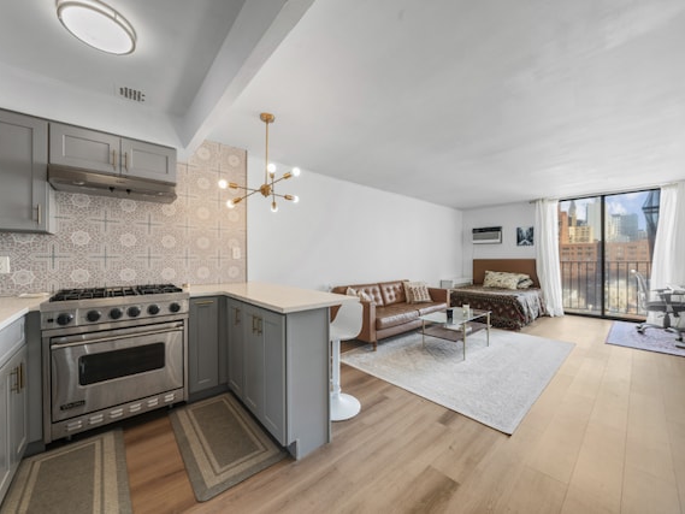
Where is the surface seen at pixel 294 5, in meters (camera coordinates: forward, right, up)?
(1.13, -0.20, 1.05)

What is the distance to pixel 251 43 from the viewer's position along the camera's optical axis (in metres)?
1.38

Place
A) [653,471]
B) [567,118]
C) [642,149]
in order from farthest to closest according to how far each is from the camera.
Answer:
[642,149] > [567,118] > [653,471]

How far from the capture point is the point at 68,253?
223cm

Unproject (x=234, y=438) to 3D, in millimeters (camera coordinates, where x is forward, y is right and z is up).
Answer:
(1871, -752, -1257)

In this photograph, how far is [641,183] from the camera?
4708 mm

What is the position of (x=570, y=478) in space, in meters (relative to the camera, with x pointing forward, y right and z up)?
(1.58, 1.30, -1.27)

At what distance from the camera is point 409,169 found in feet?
13.1

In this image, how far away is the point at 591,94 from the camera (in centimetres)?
215

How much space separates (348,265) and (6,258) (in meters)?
3.70

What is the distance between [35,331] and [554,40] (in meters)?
3.64

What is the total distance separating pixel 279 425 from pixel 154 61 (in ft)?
8.51

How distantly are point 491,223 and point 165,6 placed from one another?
7.16m

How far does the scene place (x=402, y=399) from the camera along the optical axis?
2453mm

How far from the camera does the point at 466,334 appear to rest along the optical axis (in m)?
3.57

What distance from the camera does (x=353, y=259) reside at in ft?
15.4

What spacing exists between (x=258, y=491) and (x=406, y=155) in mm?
3492

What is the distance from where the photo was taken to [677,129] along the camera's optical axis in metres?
2.74

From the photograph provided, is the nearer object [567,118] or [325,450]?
[325,450]

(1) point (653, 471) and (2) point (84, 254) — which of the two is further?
(2) point (84, 254)

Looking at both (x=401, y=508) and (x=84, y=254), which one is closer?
(x=401, y=508)

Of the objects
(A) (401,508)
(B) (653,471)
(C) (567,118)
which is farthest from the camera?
(C) (567,118)

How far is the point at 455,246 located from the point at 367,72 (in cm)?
604
